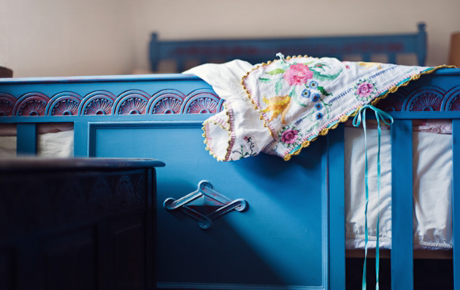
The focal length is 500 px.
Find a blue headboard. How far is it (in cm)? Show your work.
Pixel: (288, 49)
Edge pixels: (150, 51), (426, 44)
Apparent span = √((426 − 150)² + (51 − 44)²) = 276 px
True span ≈ 139.0 cm
Distance from the camera = focal length × true span / apparent span = 500 × 139.0 / 276 = 251.8 cm
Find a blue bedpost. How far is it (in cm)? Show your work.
Pixel: (421, 44)
Edge pixels: (421, 65), (422, 22)
Apparent span = √((422 − 421)² + (65 − 22)²) = 43 px
True span ≈ 21.0 cm
Distance from the camera = focal length × true span / apparent span = 500 × 21.0 / 43 = 244.2 cm
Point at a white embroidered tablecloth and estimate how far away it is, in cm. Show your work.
Pixel: (290, 100)
Edge pixels: (205, 121), (440, 66)
Apparent span = √((440 − 205)² + (121 − 66)²) = 241 px
True span ≈ 63.9 cm
Distance from the camera = focal length × true span / apparent span = 500 × 63.9 / 241 = 132.6 cm
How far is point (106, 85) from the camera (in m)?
1.396
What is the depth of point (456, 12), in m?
2.520
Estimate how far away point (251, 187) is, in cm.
136.2
